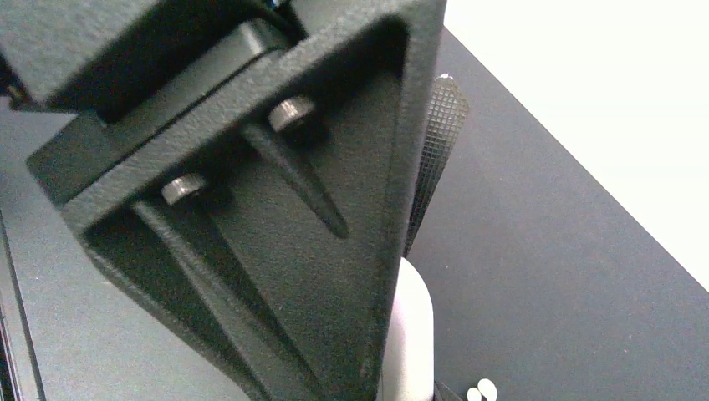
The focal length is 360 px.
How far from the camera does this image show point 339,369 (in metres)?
0.073

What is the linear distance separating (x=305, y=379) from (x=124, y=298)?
0.273 m

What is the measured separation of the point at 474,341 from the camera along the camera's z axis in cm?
35.7

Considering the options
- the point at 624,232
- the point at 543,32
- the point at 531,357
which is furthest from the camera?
the point at 543,32

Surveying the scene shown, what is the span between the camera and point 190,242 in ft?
0.211

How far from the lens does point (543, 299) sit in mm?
411

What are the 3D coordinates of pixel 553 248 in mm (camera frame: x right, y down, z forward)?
(261, 60, 463)

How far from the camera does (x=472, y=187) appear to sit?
1.570ft

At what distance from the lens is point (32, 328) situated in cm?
25.5

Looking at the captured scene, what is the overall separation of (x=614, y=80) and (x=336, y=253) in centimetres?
64.1

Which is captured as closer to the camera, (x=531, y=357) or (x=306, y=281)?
(x=306, y=281)

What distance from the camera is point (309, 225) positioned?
65mm

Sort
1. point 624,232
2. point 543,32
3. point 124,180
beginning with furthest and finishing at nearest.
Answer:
1. point 543,32
2. point 624,232
3. point 124,180

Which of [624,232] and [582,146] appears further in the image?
[582,146]

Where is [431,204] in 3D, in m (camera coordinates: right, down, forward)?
(0.099, 0.003, 0.439)

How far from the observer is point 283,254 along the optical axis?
0.068 meters

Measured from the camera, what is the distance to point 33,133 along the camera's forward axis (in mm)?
338

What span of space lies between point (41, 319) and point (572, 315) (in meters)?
0.505

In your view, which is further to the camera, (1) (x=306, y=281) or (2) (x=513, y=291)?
(2) (x=513, y=291)

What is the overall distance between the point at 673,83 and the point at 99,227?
65.7cm

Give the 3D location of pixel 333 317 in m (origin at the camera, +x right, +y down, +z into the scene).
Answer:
(-0.003, 0.022, 0.070)

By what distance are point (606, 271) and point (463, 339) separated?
25.6 centimetres

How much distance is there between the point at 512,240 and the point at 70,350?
45.0 centimetres
